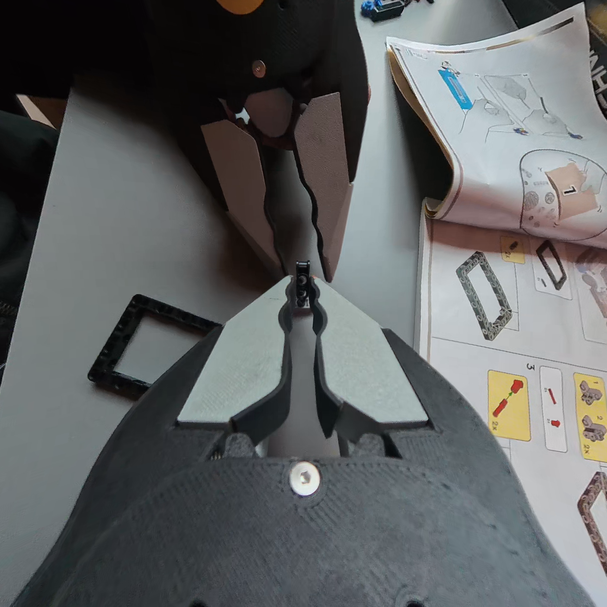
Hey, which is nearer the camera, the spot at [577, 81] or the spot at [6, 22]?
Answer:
the spot at [6, 22]
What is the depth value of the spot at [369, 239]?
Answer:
20.2 cm
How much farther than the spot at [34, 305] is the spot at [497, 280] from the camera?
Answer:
3.8 cm
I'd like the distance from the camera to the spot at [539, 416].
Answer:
17.6 cm
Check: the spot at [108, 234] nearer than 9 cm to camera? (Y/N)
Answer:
N
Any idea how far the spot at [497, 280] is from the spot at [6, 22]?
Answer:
42.2 cm
